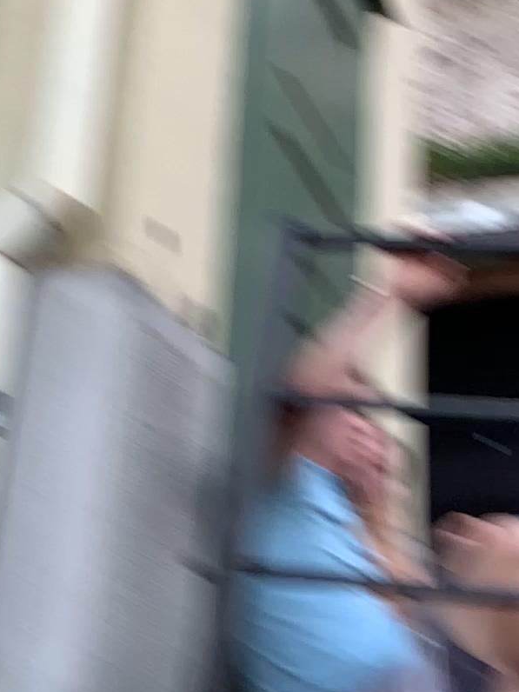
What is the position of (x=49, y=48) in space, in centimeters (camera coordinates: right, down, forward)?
(-41, -57, 265)

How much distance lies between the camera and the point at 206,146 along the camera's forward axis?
2.76 m

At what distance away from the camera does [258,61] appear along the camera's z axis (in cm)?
311

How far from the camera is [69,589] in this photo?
2.19 m

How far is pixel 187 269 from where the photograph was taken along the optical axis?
261 centimetres

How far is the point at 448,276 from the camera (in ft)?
8.27

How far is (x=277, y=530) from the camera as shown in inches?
104

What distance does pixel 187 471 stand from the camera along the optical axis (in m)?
2.51

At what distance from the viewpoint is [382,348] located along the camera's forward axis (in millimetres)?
2504

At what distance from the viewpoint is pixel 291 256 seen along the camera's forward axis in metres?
2.57
